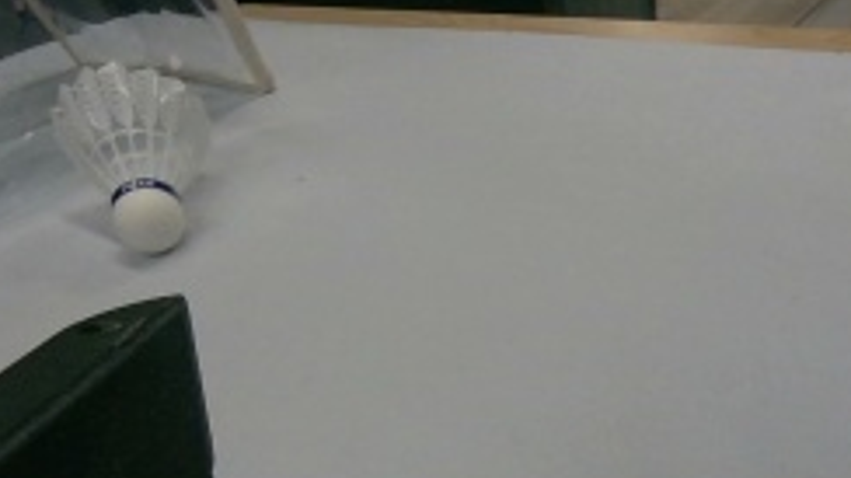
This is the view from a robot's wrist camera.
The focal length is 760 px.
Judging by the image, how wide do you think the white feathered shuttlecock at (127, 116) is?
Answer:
About 2.3 in
